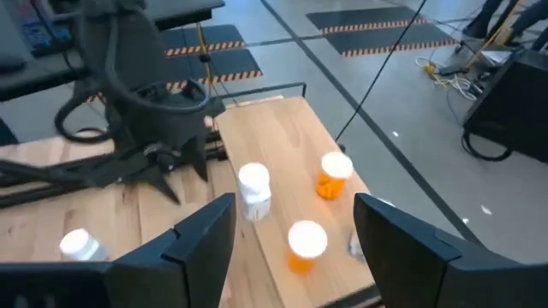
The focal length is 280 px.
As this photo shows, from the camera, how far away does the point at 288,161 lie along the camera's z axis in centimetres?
48.6

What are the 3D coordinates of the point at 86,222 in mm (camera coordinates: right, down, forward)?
(-362, 132, 540)

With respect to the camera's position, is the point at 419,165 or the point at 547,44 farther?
the point at 547,44

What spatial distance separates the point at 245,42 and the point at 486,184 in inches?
91.77

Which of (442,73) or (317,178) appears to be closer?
(317,178)

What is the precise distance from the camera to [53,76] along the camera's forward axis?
29.57 inches

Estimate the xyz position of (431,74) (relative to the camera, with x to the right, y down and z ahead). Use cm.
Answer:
(150.5, -77.1, 260.8)

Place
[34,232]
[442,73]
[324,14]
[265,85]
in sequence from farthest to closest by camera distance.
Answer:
[324,14] > [442,73] > [265,85] > [34,232]

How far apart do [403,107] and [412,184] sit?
2.613ft

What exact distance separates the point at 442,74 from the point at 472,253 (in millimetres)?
3074

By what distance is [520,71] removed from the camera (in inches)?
65.33

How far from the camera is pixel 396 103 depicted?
2275 millimetres

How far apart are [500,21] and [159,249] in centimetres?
353.3

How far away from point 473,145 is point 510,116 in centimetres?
27.2

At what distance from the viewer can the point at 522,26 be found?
243.9cm

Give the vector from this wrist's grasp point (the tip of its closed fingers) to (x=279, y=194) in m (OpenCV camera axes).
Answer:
(0.002, 0.043, 0.330)

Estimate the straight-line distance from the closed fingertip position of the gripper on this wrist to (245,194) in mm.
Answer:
255

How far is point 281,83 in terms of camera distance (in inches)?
92.43

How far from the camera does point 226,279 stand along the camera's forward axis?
1.602 ft

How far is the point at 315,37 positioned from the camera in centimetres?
294.9

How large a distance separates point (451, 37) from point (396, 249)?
3932 mm

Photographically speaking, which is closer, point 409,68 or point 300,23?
point 409,68

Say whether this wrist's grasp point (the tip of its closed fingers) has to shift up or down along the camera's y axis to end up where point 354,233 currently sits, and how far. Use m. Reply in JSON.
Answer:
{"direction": "down", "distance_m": 0.085}

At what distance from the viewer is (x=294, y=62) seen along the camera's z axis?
2592mm

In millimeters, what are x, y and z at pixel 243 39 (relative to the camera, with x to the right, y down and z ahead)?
(-285, -1173, 2811)

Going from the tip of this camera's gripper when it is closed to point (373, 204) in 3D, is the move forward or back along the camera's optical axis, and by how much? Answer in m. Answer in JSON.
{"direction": "back", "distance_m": 0.017}

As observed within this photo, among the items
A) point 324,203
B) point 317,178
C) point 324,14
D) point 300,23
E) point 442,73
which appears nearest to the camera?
point 324,203
